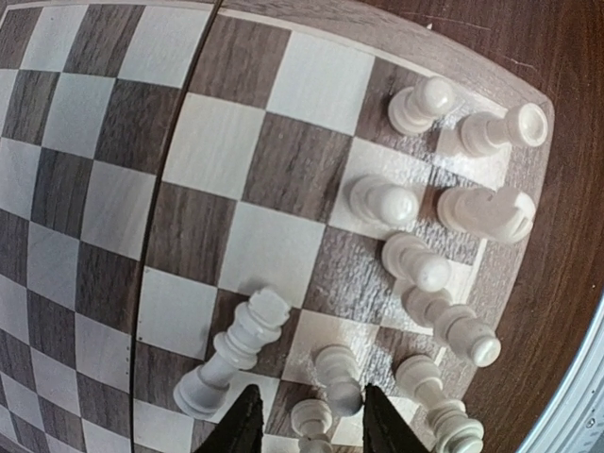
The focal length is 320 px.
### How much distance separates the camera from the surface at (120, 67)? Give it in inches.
3.5 in

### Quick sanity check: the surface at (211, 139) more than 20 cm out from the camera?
no

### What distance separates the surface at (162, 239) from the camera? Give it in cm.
10.0 cm

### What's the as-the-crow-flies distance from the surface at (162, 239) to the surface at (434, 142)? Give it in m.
0.099 m

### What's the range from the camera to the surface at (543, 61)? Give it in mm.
124 mm

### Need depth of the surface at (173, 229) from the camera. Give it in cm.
10.0 cm

